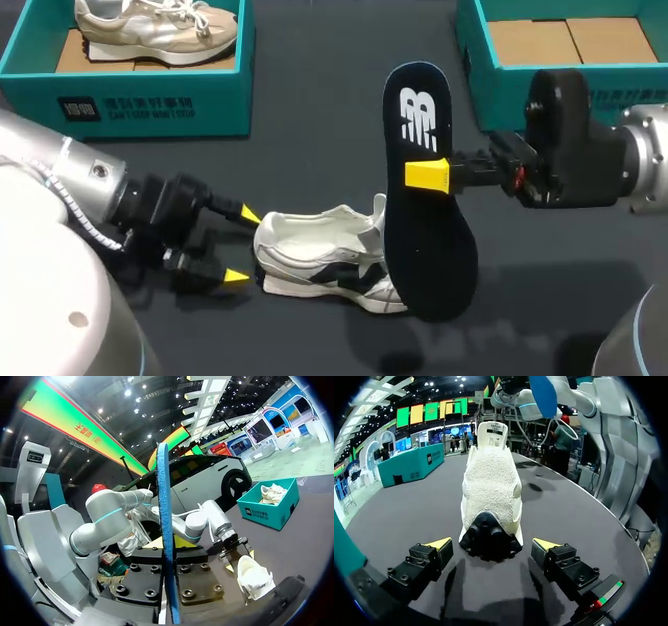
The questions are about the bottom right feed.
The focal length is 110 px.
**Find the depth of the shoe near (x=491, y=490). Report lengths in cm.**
About 9.4 cm

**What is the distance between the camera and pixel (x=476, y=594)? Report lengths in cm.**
About 8.9 cm

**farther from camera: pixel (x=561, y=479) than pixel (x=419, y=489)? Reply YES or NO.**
YES

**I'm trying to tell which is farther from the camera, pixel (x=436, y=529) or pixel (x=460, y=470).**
Pixel (x=460, y=470)

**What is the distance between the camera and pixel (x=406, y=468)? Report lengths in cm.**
About 34.8 cm

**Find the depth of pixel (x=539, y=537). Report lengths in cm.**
About 16.1 cm

